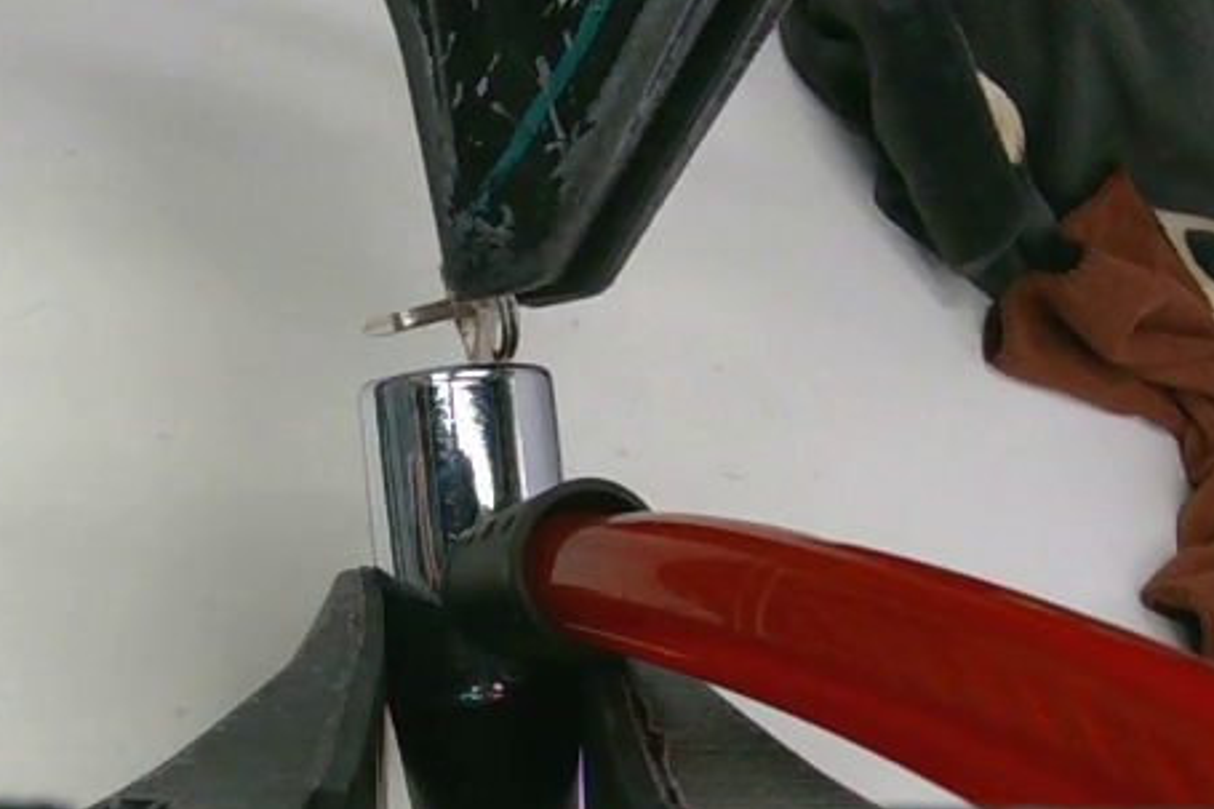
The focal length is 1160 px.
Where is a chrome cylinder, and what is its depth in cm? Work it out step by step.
Position in the image: (462, 441)
Edge pixels: (370, 484), (559, 467)
Apparent span = sqrt((559 - 370)^2 + (484 - 467)^2) = 190 px
Real span ≈ 2.3 cm
Distance from the camera = focal length * real span / apparent span = 1160 * 2.3 / 190 = 14.0 cm
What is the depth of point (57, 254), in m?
0.275
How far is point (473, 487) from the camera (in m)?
0.133
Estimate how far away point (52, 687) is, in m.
0.241
